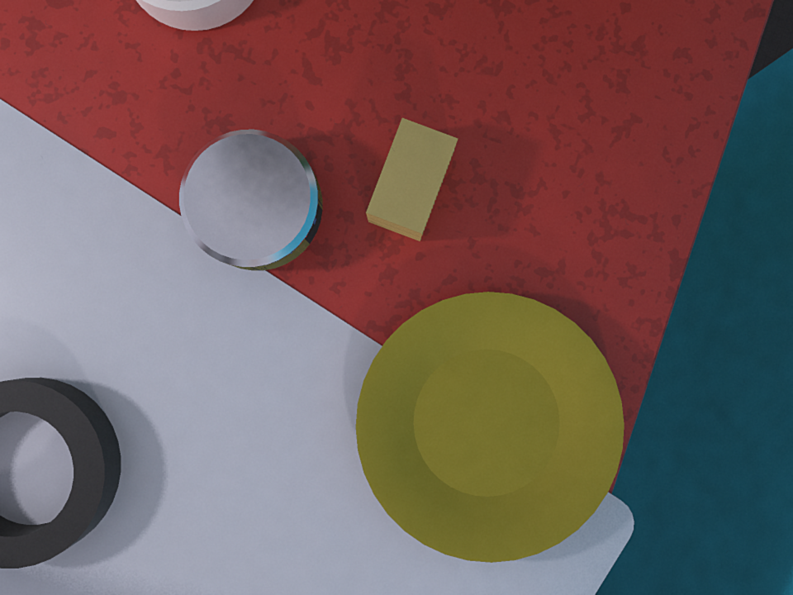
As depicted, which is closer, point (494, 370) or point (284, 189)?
point (284, 189)

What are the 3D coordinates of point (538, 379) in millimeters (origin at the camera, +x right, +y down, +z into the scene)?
(92, 53, 421)

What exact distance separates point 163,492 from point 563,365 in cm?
27.1

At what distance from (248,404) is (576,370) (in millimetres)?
213

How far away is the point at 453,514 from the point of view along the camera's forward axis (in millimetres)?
411

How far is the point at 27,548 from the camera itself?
15.60 inches

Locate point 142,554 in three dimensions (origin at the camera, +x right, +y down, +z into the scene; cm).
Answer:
(-16.4, 16.6, 42.0)

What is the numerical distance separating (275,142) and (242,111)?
0.056 m

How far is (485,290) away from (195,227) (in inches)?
7.38

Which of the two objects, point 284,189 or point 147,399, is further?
point 147,399

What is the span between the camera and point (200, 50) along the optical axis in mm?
435

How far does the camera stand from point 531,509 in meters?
0.411

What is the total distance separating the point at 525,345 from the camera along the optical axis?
0.418m

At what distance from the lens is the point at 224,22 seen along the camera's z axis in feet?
1.412

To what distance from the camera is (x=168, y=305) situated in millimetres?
427

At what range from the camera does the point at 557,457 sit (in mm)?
417

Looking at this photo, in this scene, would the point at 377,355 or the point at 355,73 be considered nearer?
the point at 377,355
